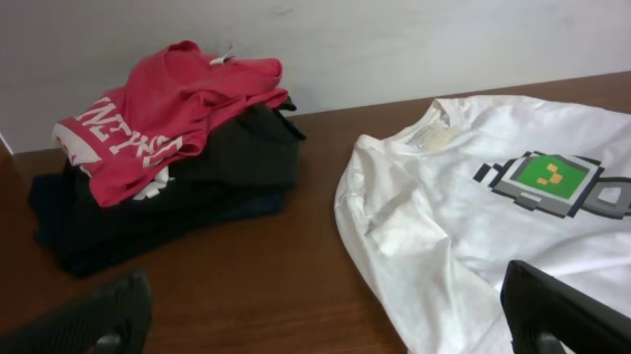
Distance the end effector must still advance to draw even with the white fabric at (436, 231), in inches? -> 7.5 inches
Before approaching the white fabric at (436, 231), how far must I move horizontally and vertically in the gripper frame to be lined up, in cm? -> 9.6 centimetres right and 13.4 centimetres down
